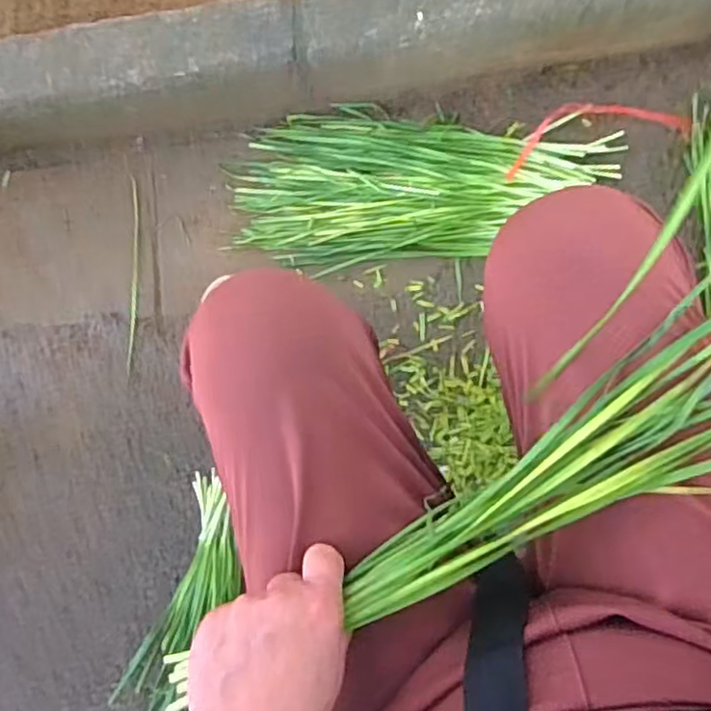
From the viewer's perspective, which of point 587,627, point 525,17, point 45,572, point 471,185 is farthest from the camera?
point 45,572

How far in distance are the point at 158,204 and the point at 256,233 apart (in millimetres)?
154

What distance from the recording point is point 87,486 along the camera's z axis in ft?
2.978

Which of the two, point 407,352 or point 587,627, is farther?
point 407,352

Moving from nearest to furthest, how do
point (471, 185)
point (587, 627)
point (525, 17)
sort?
point (587, 627)
point (525, 17)
point (471, 185)

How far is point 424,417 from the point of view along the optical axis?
2.737 ft

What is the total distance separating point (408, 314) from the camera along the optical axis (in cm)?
84.6

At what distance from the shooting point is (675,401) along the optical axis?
1.220ft

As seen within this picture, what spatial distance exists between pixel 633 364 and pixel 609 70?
631 mm

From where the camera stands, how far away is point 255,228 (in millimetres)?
882

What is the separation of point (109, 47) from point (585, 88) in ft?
1.935

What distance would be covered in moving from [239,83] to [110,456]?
51.8 centimetres

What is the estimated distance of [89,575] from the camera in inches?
35.46

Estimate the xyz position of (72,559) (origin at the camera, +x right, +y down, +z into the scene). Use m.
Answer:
(-0.388, 0.280, 0.906)

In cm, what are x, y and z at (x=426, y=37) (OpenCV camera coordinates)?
(8.0, -35.9, 74.4)

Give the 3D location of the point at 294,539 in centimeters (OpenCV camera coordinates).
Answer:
(-3.5, 10.7, 38.2)

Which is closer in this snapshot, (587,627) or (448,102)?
(587,627)

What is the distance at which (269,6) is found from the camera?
771 mm

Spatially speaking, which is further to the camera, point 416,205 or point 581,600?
point 416,205

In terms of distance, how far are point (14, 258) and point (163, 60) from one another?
1.236 feet

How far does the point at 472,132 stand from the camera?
2.746 feet

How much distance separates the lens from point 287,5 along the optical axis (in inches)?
30.19

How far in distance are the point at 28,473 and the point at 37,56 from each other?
0.549m
